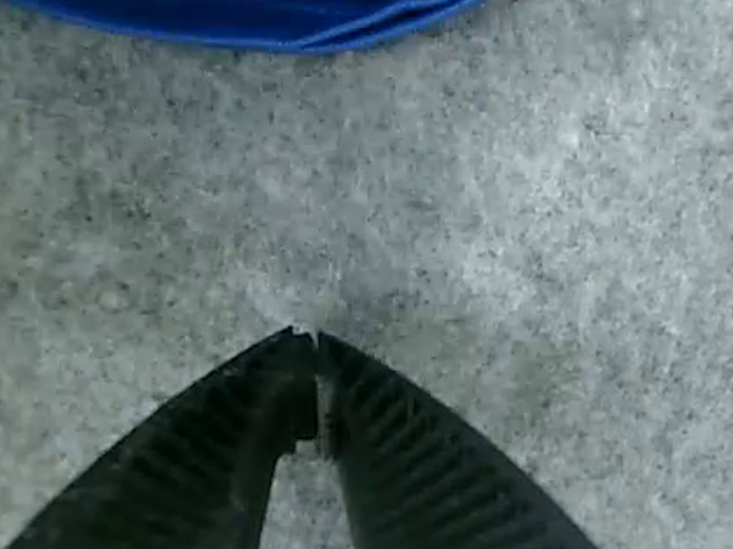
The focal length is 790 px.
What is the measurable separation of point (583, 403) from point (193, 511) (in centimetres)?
7.6

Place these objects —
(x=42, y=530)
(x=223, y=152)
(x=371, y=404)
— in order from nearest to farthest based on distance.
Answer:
(x=42, y=530) → (x=371, y=404) → (x=223, y=152)

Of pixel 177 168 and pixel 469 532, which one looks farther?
pixel 177 168

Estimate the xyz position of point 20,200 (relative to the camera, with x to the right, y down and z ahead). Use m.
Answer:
(-0.056, -0.012, 0.130)

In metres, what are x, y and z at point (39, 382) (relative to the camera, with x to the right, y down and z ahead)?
(-0.053, 0.017, 0.131)

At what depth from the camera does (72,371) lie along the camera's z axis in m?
0.131

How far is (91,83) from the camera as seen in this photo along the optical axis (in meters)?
0.131

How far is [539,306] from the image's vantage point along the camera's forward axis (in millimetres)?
141

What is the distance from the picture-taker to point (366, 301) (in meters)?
0.136

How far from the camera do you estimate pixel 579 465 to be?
141mm

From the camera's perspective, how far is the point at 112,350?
13.2cm

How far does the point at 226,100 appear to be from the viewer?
0.133 meters

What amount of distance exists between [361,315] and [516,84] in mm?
49

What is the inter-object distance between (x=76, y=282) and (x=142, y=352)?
0.016 meters

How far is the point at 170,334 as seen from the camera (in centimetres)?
13.3

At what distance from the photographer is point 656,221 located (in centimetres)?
14.4

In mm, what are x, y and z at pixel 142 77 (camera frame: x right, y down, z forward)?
(-37, -33, 132)

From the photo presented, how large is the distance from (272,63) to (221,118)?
1.3 cm

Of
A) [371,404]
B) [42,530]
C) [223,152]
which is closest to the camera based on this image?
[42,530]

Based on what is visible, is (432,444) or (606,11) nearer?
(432,444)

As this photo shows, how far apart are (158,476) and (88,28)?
76mm

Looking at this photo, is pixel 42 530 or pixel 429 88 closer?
pixel 42 530

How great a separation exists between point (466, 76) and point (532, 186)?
23 millimetres
